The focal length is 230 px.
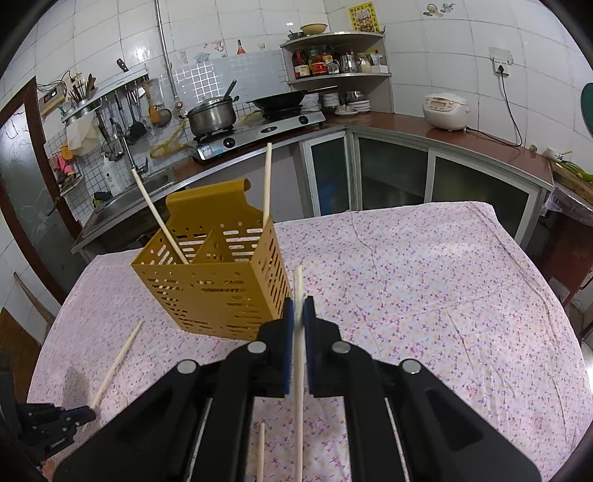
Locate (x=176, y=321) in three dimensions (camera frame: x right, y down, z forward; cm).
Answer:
(-16.3, 10.5, 26.3)

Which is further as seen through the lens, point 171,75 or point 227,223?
point 171,75

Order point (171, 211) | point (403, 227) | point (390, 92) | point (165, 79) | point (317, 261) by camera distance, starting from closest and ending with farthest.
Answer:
point (171, 211)
point (317, 261)
point (403, 227)
point (165, 79)
point (390, 92)

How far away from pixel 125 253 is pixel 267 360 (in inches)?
23.43

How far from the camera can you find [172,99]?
1.020 meters

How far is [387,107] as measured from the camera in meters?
1.390

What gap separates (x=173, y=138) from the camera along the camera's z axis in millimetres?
1142

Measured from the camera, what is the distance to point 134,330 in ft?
0.916

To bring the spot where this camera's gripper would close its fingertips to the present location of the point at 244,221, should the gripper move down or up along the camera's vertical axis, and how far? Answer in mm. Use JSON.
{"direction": "up", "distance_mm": 60}

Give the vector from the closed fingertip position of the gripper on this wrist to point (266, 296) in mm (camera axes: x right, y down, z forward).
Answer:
(-29, 12, 73)

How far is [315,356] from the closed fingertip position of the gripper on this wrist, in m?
0.056

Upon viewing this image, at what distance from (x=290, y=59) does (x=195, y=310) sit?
5.843 feet

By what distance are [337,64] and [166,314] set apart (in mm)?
1699

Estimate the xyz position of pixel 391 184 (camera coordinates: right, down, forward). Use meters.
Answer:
(0.527, -0.326, 1.166)

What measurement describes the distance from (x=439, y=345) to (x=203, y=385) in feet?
0.811

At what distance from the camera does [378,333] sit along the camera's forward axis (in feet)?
0.771

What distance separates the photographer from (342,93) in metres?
1.493

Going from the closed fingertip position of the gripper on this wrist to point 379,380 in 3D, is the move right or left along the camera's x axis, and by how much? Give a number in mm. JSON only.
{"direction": "right", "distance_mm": 24}

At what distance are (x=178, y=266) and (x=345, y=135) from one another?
1.244 m

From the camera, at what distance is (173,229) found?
26.2 centimetres

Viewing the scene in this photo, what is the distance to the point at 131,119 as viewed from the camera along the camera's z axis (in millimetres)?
885

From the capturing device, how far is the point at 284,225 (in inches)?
16.97

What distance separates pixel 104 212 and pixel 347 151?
1.389m

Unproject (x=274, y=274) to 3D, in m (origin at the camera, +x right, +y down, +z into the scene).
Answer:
(-0.023, 0.032, 0.230)

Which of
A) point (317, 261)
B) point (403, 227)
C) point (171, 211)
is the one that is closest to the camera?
point (171, 211)

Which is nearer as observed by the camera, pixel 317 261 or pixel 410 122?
pixel 317 261

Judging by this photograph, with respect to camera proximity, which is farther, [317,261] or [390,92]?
[390,92]
